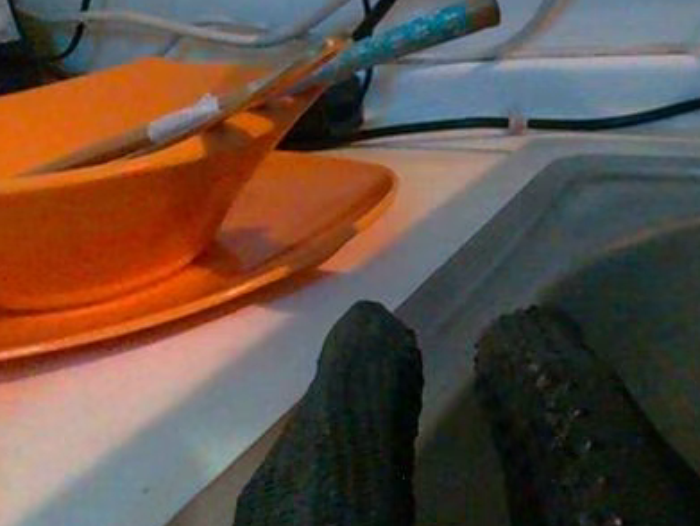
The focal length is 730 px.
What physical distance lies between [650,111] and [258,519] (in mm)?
349

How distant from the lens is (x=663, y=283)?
263 millimetres

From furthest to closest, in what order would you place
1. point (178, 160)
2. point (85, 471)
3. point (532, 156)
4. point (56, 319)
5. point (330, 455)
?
point (532, 156) > point (56, 319) > point (178, 160) > point (85, 471) > point (330, 455)

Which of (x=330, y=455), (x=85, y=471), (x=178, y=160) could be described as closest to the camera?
(x=330, y=455)

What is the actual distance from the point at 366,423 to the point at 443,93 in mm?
365

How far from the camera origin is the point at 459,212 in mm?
302

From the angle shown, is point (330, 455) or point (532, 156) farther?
point (532, 156)

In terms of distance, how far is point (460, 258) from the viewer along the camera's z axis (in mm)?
256

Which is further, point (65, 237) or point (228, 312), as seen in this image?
point (228, 312)

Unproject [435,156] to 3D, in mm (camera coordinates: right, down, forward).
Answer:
(45, -55, 372)

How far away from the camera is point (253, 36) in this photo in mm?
478

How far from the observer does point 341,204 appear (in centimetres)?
28.3

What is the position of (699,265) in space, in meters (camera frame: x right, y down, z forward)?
(0.133, 0.001, 0.264)

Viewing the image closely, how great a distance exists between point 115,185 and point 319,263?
3.38 inches

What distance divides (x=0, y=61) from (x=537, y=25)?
40.0 cm

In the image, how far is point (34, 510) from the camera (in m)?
0.163

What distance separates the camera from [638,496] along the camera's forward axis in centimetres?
6.1

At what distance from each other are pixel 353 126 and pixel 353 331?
1.174 ft

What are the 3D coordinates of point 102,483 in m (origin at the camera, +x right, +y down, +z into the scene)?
(-0.057, 0.051, 0.169)

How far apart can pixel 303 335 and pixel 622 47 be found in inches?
9.86

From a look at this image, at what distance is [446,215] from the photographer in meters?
0.300

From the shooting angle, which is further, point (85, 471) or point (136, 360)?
point (136, 360)

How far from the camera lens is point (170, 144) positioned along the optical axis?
22.9 cm
